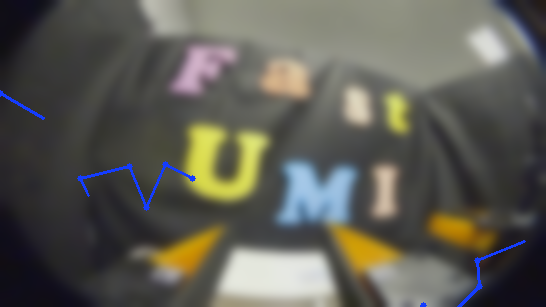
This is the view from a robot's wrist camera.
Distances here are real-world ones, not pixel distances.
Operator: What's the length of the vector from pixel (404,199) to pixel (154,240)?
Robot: 128.1cm
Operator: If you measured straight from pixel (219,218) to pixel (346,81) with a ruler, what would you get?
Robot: 103.7cm
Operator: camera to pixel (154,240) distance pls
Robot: 62.0cm
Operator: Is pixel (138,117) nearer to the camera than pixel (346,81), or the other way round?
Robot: pixel (138,117)
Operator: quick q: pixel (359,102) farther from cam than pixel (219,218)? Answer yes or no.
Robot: yes
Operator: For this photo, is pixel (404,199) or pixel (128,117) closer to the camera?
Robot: pixel (128,117)
